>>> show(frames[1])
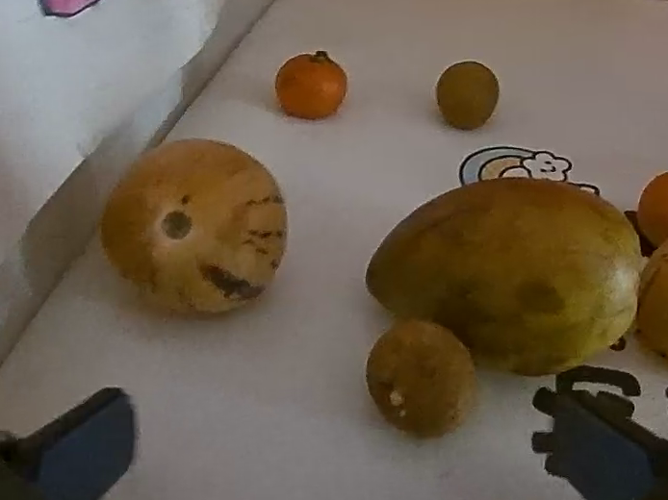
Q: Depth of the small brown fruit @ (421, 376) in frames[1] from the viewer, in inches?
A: 6.5
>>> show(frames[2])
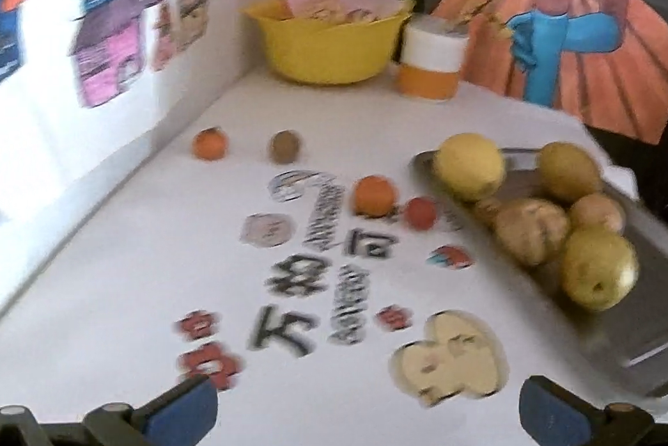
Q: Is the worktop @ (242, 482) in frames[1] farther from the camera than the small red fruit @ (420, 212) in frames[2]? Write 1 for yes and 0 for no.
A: 0
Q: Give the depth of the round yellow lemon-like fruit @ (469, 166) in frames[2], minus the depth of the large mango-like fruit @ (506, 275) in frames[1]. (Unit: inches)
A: 7.6
